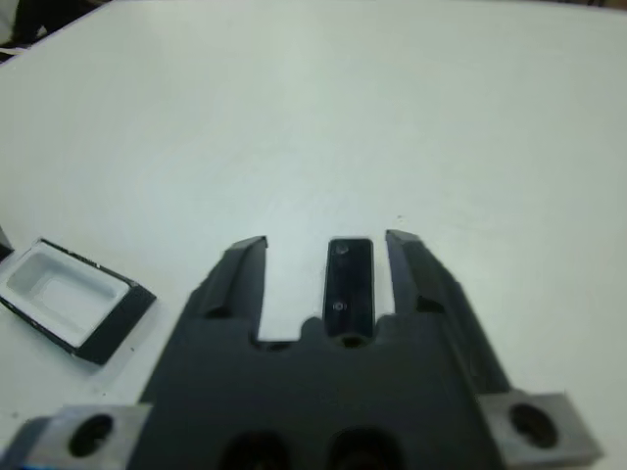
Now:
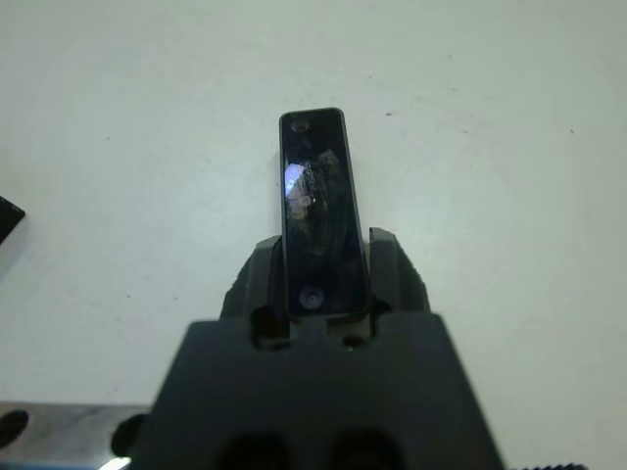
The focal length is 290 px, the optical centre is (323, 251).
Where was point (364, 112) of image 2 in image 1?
[381, 217]
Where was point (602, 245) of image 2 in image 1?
[573, 313]
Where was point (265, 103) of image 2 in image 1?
[311, 214]
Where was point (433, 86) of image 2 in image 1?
[432, 194]
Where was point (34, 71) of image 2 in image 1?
[155, 197]
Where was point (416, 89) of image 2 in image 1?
[419, 197]
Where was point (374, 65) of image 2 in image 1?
[388, 181]
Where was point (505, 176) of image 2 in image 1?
[490, 261]
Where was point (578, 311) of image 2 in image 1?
[552, 367]
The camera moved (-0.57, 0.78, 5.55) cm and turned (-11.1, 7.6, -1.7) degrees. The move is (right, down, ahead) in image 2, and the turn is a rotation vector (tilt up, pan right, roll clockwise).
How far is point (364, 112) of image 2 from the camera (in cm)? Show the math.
In image 1: (381, 217)
Lens distortion: small
With the camera's turn undone = (381, 217) rotated by (11.1, -7.6, 1.7) degrees = (345, 160)
Shift in y = 160 - 112 = 48 px
Pixels from centre = 160 - 251 = -91 px
Depth = (focal length * move down - pixels from centre * move ahead) / shift = (290 * 0.78 - (-91) * 5.55) / 48 = (226.2 - (-505.05)) / 48 = 731.25 / 48 = 15.2 cm
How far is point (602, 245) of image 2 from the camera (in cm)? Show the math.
In image 1: (573, 313)
Lens distortion: small
With the camera's turn undone = (573, 313) rotated by (11.1, -7.6, 1.7) degrees = (507, 259)
Shift in x = 507 - 602 = -95 px
Pixels from centre = 507 - 323 = 184 px
Depth = (focal length * move right - pixels from centre * move ahead) / shift = (290 * (-0.57) - 184 * 5.55) / (-95) = (-165.3 - 1021.2) / (-95) = -1186.5 / (-95) = 12.5 cm
